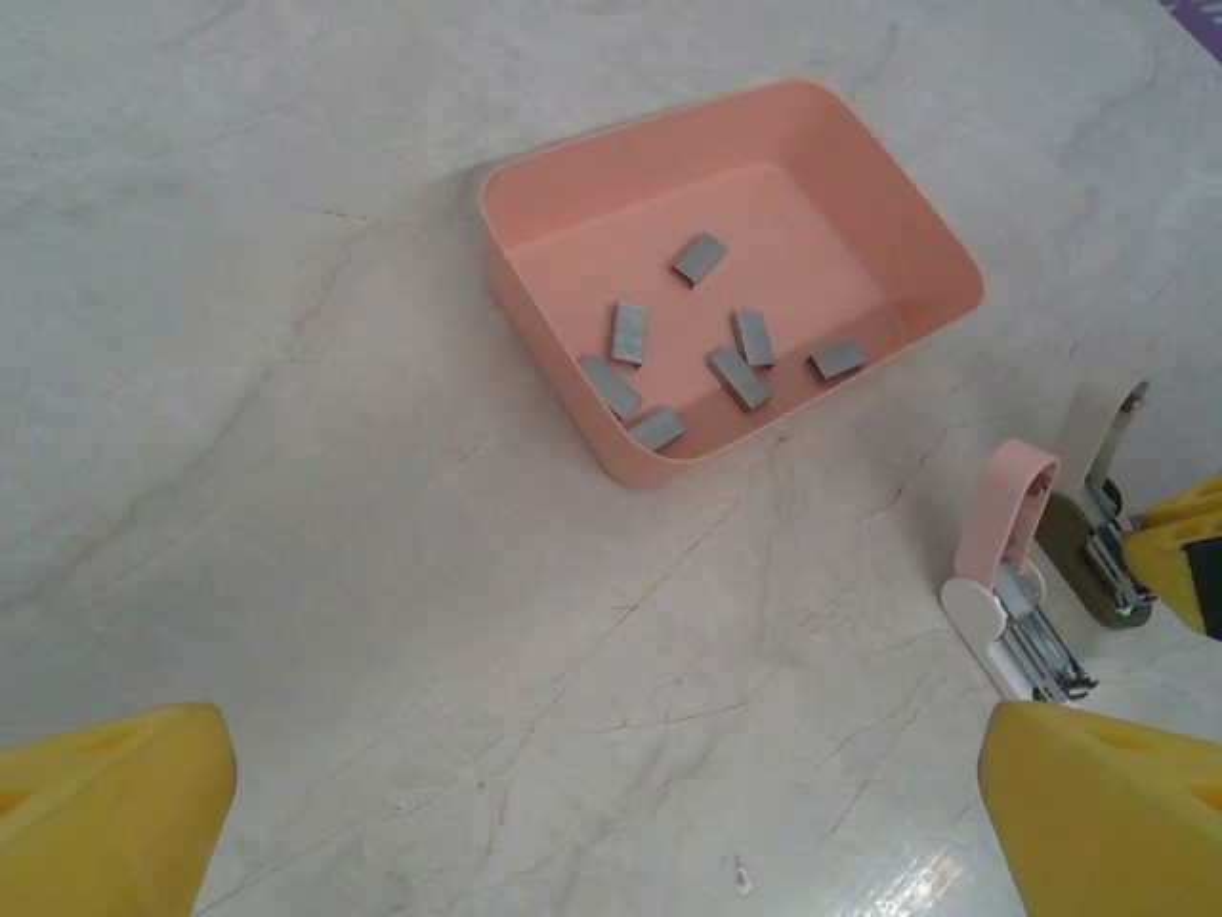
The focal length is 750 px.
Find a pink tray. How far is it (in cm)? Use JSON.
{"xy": [842, 253], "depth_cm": 35.1}
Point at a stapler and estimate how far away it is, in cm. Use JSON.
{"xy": [1083, 530], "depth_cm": 29.9}
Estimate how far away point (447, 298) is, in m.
0.294
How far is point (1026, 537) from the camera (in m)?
0.268
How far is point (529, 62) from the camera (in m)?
0.354
